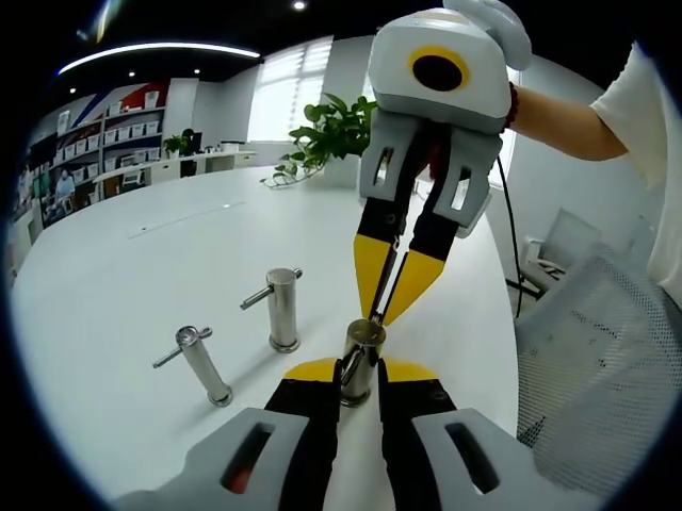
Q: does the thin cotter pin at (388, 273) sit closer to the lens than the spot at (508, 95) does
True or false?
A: False
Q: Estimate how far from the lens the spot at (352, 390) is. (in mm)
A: ~121 mm
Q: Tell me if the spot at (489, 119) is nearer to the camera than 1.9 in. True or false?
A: False
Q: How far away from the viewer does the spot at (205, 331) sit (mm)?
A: ~90 mm
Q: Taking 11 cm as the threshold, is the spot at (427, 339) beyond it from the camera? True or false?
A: True
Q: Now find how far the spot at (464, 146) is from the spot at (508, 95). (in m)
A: ~0.043 m
